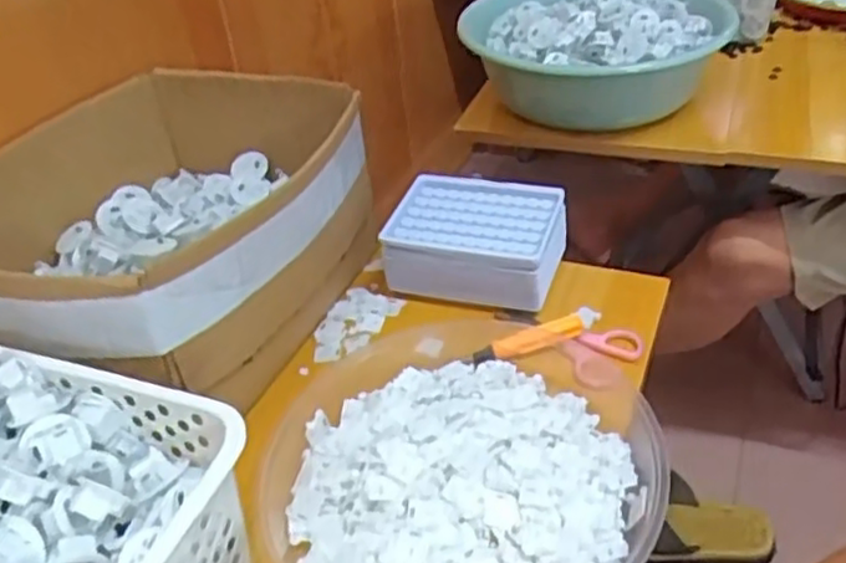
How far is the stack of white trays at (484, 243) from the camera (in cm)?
65.6
